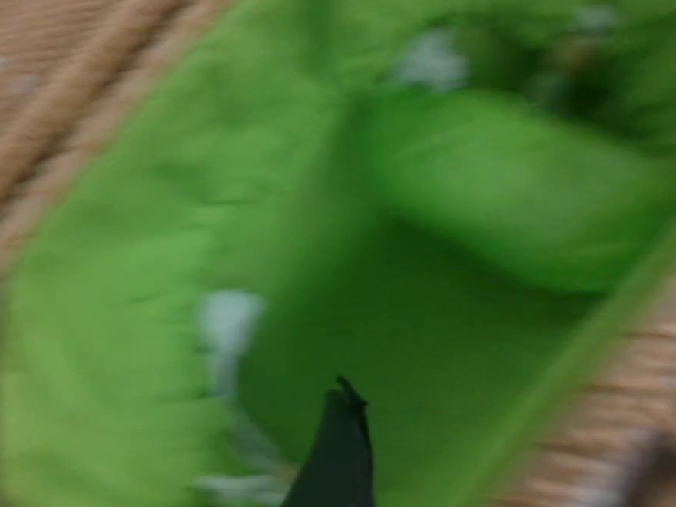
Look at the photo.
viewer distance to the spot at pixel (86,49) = 0.199 meters
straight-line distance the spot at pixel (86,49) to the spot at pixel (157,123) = 0.030 meters
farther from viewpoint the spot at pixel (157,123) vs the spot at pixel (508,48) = The spot at pixel (508,48)
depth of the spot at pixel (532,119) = 0.228 meters
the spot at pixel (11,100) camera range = 0.264 meters
